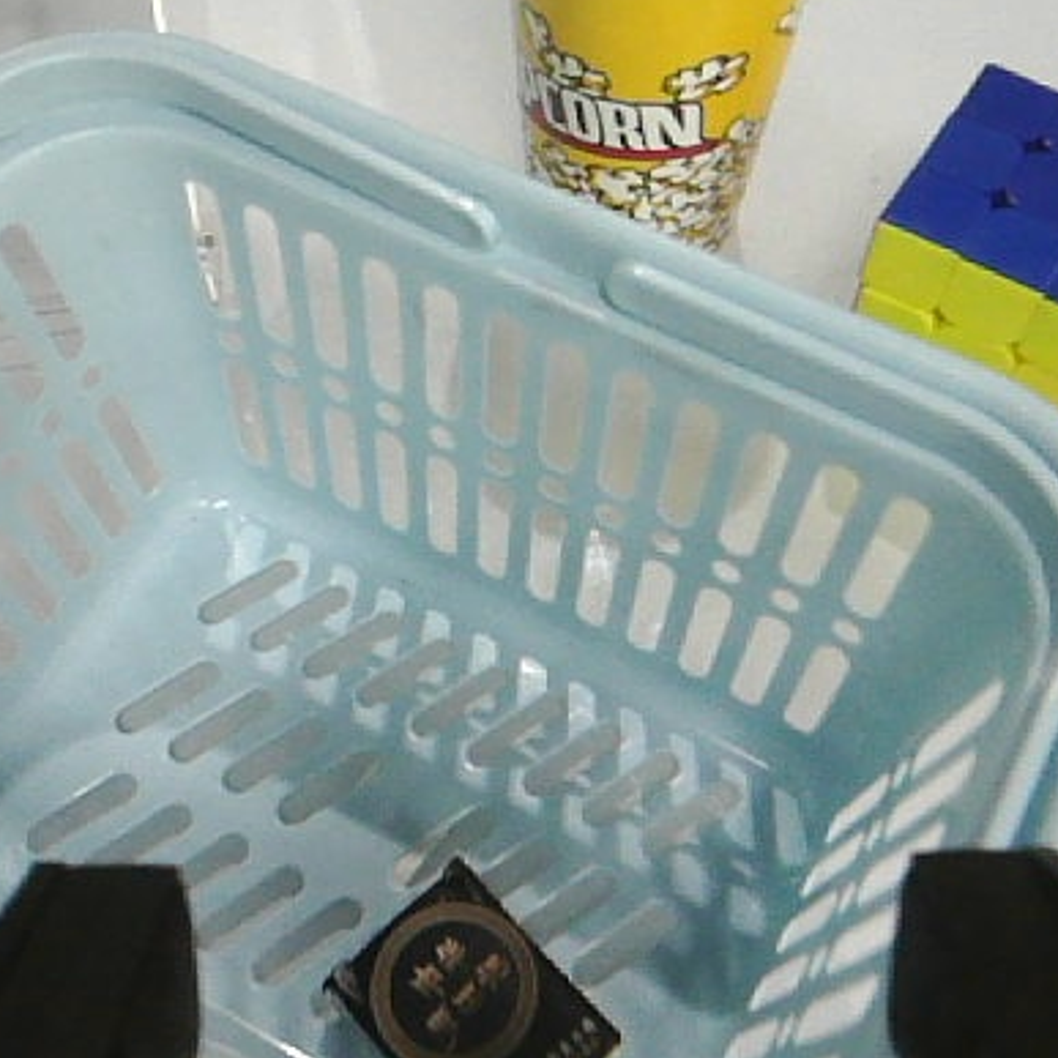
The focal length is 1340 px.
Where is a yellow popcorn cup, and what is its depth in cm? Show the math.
Location: (649, 64)
Edge pixels: (523, 107), (769, 107)
Size in the image = 769 - 523 = 246 px
True size ~ 8.7 cm
Distance from the camera = focal length * true size / size in the image = 1340 * 8.7 / 246 = 47.4 cm
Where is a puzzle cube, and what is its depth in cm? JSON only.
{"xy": [1026, 241], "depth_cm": 43.8}
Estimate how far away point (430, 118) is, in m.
0.585
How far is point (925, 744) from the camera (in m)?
0.343
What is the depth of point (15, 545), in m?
0.410
